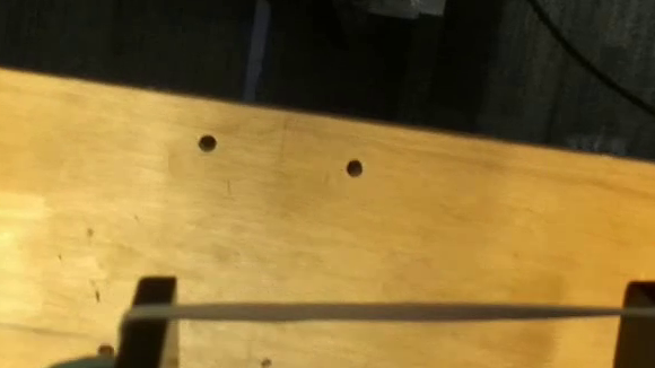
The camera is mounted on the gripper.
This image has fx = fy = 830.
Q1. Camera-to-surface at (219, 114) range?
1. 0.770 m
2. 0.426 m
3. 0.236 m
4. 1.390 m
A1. 2

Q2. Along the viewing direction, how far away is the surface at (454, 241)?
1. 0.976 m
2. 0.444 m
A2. 2

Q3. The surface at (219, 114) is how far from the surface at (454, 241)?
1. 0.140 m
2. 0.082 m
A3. 1

